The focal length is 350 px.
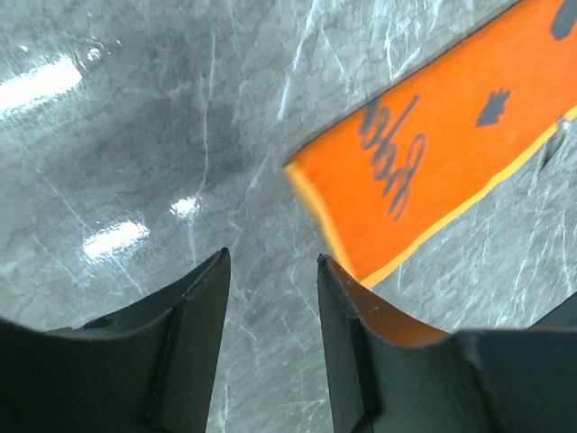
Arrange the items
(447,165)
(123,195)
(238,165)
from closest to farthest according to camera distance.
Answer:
(123,195) → (238,165) → (447,165)

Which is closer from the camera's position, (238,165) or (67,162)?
(67,162)

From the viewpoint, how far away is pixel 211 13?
0.175 meters

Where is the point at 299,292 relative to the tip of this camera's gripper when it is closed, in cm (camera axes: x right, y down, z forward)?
(1.5, 3.7, 11.3)

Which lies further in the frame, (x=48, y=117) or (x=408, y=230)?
(x=408, y=230)

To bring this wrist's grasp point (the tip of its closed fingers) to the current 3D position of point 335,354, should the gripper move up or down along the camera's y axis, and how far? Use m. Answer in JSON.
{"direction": "down", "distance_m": 0.020}

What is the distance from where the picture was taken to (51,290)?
0.190 meters

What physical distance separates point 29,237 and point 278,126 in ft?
0.475

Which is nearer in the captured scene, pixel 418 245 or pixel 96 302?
pixel 96 302

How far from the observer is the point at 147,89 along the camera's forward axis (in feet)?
0.576

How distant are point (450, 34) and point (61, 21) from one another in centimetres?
22.9

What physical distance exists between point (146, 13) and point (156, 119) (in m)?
0.049

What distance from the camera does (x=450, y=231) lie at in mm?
308

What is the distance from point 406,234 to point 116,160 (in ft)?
0.685

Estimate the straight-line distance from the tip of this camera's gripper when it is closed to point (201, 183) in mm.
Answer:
79

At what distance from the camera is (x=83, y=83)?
0.164 metres

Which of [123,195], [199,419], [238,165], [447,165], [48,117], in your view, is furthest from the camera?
[447,165]

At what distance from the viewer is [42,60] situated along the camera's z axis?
155 millimetres

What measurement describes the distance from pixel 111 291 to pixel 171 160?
0.085 metres

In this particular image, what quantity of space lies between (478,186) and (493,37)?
0.111m

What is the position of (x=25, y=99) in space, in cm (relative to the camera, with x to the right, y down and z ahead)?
(-11.8, -5.4, 15.7)

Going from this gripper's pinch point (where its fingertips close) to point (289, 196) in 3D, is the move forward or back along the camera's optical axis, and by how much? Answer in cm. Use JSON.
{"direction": "forward", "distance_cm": 8.1}

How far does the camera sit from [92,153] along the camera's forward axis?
17.6cm

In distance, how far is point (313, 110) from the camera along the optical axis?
0.708ft

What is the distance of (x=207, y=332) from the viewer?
0.110 m

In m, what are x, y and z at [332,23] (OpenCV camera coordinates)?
(0.026, -0.112, 0.202)

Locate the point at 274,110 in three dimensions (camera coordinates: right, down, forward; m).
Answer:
(-0.007, -0.063, 0.206)
